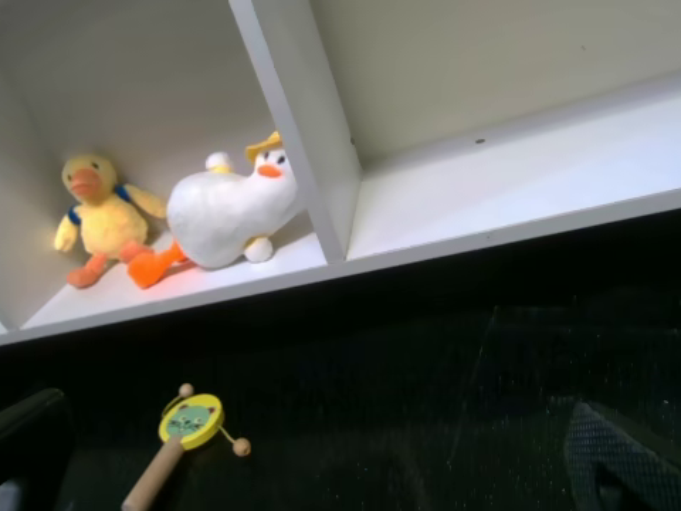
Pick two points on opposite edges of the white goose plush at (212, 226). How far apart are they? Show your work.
Actual span ≈ 7.4 cm
Endpoints: (194, 175), (226, 265)
Span in the image = √((226 − 194)² + (265 − 175)²) = 96 px
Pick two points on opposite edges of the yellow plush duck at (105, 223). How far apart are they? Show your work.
Actual span ≈ 8.7 cm
Endpoints: (62, 218), (147, 228)
Span in the image = √((147 − 62)² + (228 − 218)²) = 86 px
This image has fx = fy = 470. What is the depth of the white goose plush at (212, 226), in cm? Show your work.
Distance = focal length × actual span ÷ span in the image = 470 × 7.4 ÷ 96 = 36.2 cm
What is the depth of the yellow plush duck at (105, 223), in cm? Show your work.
Distance = focal length × actual span ÷ span in the image = 470 × 8.7 ÷ 86 = 47.5 cm
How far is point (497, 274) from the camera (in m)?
0.389
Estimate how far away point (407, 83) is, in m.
0.449
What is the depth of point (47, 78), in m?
0.472
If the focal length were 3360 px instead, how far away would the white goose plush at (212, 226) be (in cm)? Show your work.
Distance = focal length × actual span ÷ span in the image = 3360 × 7.4 ÷ 96 = 259.0 cm
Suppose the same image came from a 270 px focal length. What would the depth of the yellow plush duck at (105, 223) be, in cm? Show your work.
Distance = focal length × actual span ÷ span in the image = 270 × 8.7 ÷ 86 = 27.3 cm
